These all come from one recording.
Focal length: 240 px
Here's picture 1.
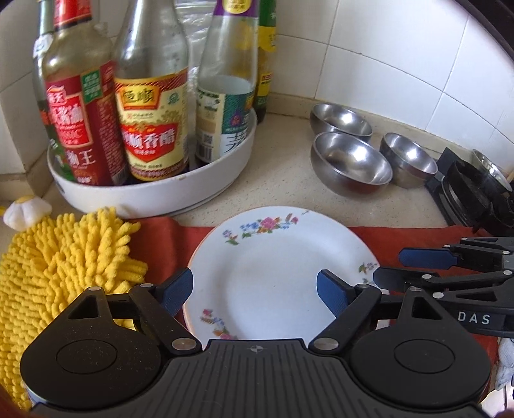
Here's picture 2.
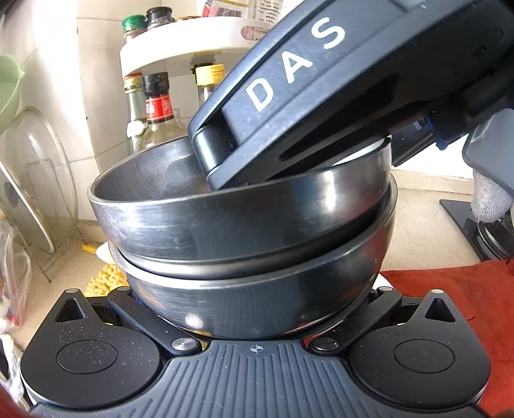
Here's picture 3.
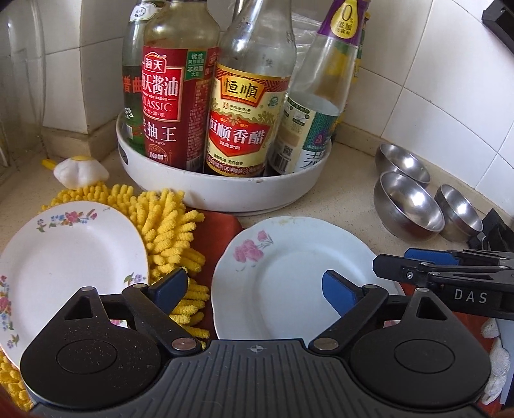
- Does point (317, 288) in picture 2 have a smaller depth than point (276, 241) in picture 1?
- Yes
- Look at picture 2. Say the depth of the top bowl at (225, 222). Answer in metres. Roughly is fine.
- 0.05 m
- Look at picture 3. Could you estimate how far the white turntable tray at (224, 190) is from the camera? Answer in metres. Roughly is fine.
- 0.22 m
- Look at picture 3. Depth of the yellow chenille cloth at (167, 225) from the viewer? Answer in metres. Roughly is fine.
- 0.19 m
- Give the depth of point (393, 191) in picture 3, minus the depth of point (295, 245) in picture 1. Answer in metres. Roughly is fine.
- 0.08 m
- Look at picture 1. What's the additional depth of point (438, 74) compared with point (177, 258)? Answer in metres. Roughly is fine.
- 0.16 m
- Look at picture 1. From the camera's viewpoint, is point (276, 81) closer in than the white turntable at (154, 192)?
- No
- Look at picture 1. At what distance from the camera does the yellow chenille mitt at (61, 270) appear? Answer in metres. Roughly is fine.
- 0.16 m
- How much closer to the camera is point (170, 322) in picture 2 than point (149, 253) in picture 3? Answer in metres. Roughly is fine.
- 0.11 m
